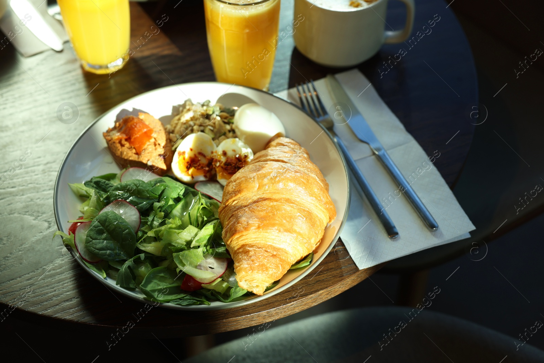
Side to side, the width of the slice of bread with orange spread at (140, 143) is about 0.066m.
The silver fork sits 0.582m from the camera.
The croissant measures 0.086m across.
In reality, the white plate is 0.267m wide.
The real-world distance between the croissant at (273, 213) and the slice of bread with orange spread at (140, 143) is approximately 0.160m.
The depth at the white paper napkin at (385, 188) is 0.535m.
